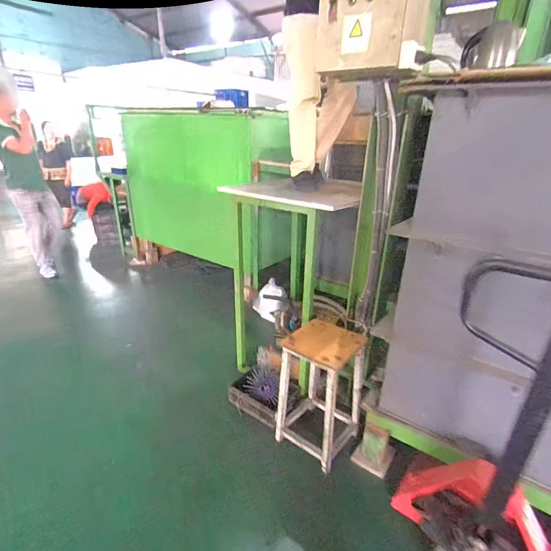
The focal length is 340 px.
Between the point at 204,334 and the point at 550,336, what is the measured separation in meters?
2.027

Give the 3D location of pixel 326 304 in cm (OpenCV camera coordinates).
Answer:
(40.9, 23.4, 268.7)

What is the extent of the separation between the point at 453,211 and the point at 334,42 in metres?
0.679

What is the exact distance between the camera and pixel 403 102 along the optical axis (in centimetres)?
126.0

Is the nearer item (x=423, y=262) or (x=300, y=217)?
(x=423, y=262)

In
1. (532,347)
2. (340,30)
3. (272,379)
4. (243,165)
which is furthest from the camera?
(243,165)

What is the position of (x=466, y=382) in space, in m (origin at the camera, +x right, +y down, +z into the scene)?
(0.706, 0.395, 1.229)

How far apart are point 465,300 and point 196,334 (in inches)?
75.10

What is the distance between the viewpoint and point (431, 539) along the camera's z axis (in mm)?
1134

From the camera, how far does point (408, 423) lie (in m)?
1.469

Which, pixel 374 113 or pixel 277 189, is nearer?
pixel 374 113

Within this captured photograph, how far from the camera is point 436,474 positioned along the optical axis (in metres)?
1.300

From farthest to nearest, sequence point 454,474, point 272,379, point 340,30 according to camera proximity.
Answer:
point 272,379
point 454,474
point 340,30

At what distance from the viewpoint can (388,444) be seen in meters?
1.550

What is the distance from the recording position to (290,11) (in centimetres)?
154.3

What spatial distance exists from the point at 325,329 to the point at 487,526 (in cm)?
92.0

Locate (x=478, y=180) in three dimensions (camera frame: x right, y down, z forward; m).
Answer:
(0.627, -0.293, 1.043)

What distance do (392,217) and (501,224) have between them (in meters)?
0.464

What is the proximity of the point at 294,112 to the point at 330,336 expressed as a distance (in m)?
1.093

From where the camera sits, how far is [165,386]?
2.177 m

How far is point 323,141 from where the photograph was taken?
194.8cm

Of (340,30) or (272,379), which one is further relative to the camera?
(272,379)

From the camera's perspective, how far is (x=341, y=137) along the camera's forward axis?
2.043 meters
